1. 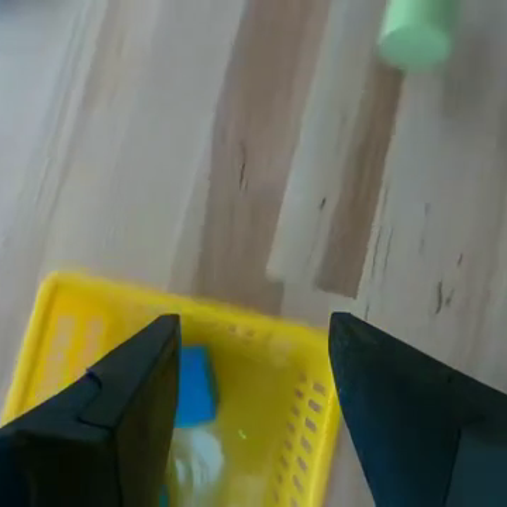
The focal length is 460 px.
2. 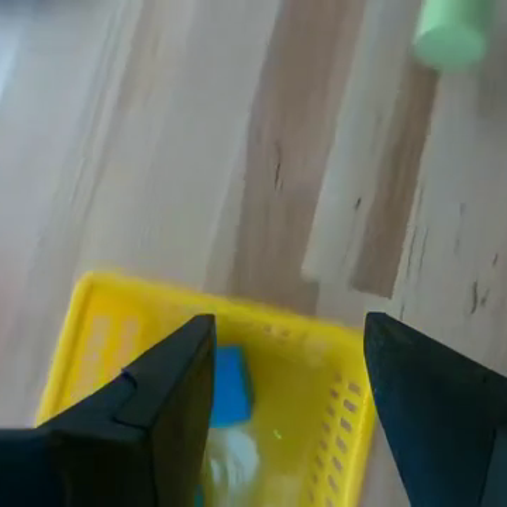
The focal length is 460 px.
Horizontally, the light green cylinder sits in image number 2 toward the right.
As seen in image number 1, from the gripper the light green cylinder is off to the right.
